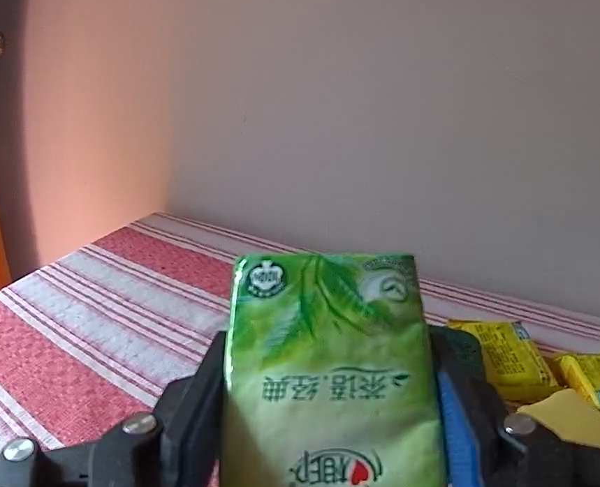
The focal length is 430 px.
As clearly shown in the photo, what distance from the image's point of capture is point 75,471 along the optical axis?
0.068 m

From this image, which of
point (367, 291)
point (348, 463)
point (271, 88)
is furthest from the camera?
point (271, 88)

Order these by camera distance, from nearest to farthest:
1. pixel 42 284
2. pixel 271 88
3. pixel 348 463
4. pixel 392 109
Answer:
pixel 348 463
pixel 42 284
pixel 392 109
pixel 271 88

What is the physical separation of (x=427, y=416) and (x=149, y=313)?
258 millimetres

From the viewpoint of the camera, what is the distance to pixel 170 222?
46.4cm

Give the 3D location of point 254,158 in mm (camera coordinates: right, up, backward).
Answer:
(-47, 87, -434)

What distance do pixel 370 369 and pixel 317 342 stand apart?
0.014 metres

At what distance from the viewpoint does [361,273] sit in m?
0.108

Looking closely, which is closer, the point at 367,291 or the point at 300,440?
the point at 300,440

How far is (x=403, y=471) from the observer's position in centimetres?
7.9

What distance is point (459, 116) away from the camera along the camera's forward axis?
0.339 meters

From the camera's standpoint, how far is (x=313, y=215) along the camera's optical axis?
1.405ft

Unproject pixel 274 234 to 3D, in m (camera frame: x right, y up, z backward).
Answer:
(-0.027, 0.009, -0.454)

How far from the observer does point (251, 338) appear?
100mm

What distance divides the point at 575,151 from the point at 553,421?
239mm

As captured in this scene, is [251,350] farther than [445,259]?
No

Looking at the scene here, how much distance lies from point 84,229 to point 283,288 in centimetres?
58.2

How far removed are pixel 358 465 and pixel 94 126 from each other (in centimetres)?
55.6

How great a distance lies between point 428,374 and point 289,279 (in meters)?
0.041

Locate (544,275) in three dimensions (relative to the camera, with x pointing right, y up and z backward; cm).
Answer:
(22.7, -3.1, -35.3)

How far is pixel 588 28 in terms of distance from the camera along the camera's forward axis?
0.864ft

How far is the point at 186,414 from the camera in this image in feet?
0.263
